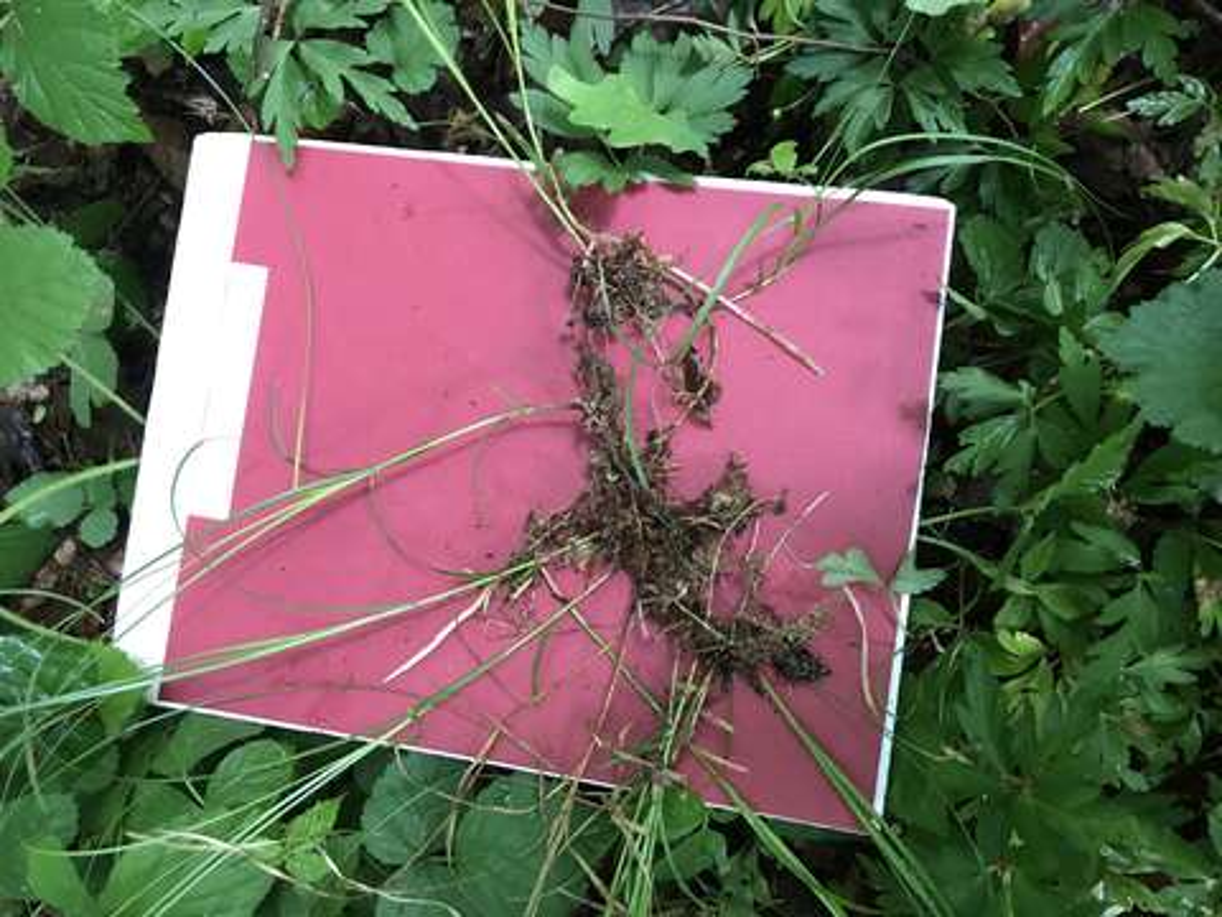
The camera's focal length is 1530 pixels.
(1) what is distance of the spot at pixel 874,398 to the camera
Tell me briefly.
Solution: The depth of the spot at pixel 874,398 is 59.6 centimetres.
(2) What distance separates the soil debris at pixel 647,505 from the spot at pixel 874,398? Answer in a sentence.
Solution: The 3D distance between the soil debris at pixel 647,505 and the spot at pixel 874,398 comes to 9.7 centimetres.
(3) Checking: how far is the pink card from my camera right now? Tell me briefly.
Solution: The pink card sits 62.2 centimetres from the camera.
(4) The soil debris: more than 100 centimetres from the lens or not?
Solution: No
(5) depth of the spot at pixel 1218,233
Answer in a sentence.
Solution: Looking through the camera, the spot at pixel 1218,233 is about 59.6 centimetres away.
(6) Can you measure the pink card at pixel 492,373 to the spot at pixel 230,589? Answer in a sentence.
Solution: From the pink card at pixel 492,373 to the spot at pixel 230,589 it is 14.1 centimetres.
